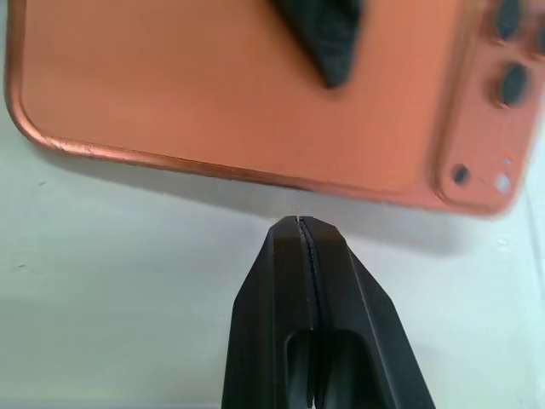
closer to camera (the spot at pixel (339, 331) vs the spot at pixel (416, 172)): spot at pixel (339, 331)
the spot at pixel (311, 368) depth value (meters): 0.061
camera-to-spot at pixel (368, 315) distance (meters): 0.061
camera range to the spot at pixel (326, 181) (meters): 0.105
